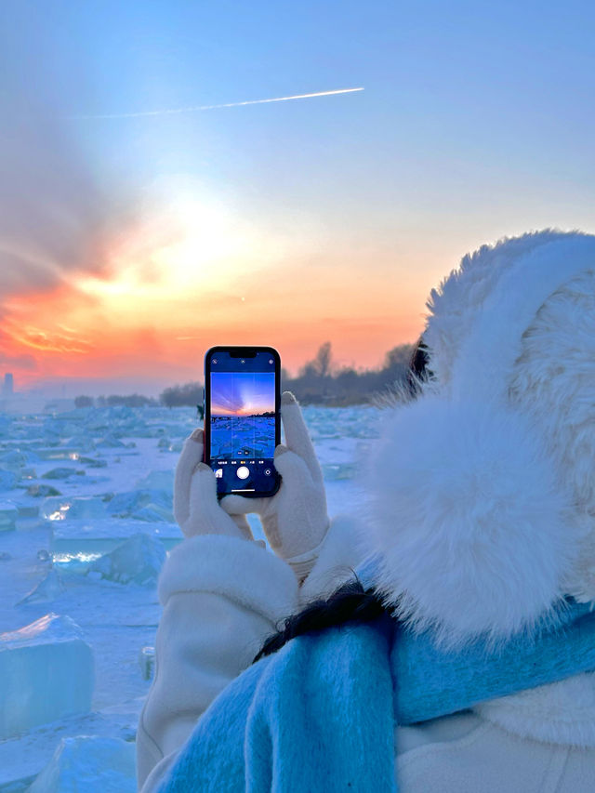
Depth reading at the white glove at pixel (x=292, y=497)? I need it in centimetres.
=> 82.7
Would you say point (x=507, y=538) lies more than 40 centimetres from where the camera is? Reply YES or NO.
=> YES
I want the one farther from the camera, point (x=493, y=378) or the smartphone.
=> smartphone
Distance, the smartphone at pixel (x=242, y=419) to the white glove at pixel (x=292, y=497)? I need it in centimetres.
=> 10.0
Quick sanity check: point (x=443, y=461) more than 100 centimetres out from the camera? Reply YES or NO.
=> NO
